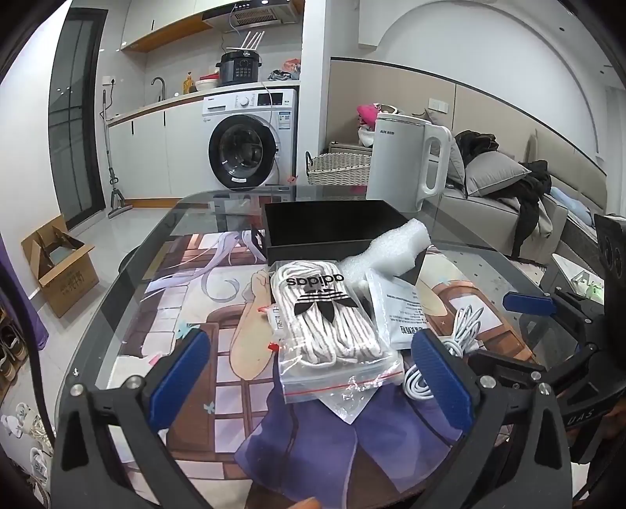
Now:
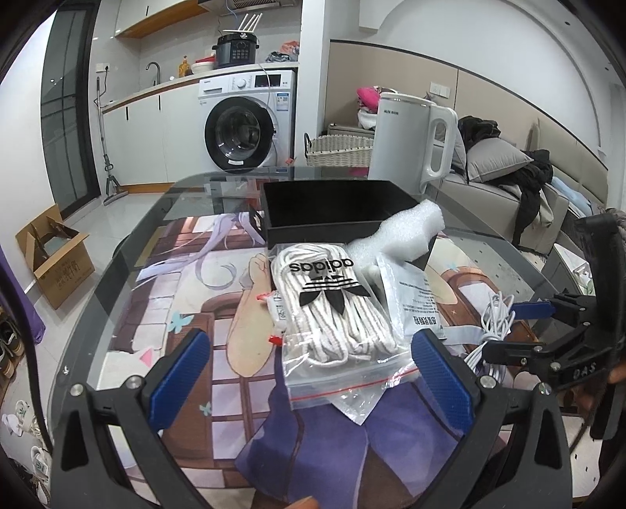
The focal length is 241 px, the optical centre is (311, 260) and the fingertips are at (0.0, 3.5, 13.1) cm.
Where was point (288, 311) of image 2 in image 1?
[284, 320]
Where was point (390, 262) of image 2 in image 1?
[378, 277]
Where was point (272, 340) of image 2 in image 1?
[271, 347]
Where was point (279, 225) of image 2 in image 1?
[278, 244]
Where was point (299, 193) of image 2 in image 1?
[297, 213]
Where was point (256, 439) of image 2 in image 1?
[255, 435]
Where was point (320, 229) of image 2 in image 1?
[315, 247]
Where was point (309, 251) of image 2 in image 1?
[304, 267]
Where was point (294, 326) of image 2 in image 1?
[290, 332]
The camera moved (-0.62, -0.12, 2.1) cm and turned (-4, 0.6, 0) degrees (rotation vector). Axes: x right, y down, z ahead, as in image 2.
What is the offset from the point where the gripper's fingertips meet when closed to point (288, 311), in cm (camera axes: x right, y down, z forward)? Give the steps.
In image 1: (284, 320)
Lens distortion: too large to triangulate
Depth by eye ≈ 13.7 cm
Right of the camera = (x − centre x) × depth ÷ focal length = (288 − 311) × 13.7 ÷ 241 = -1.3 cm
Down from the camera = (y − centre y) × depth ÷ focal length = (311 − 260) × 13.7 ÷ 241 = 2.9 cm
From the fingertips = (right, down, depth) − fingertips = (-1.3, 2.9, 13.7) − (0.0, 3.5, 13.1) = (-1.3, -0.6, 0.6) cm
Between the fingers? maybe
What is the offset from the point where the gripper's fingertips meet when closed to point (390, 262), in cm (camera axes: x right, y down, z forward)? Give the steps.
In image 1: (378, 277)
Lens distortion: small
With the camera's turn undone = (378, 277) rotated by (4, -0.6, 0) degrees = (375, 260)
Parallax in x = 375 − 390 = -15 px
Pixels from centre = 375 − 311 = 64 px
Depth = (focal length × move right − pixels from centre × move ahead) ÷ parallax = (241 × (-0.62) − 64 × 2.1) ÷ (-15) = (-149.42 − 134.4) ÷ (-15) = -283.82 ÷ (-15) = 18.9 cm
Right of the camera ≈ 6.4 cm
Down from the camera ≈ 0.1 cm
From the fingertips = (right, down, depth) − fingertips = (6.4, 0.1, 18.9) − (0.0, 3.5, 13.1) = (6.4, -3.4, 5.8) cm
Between the fingers? no
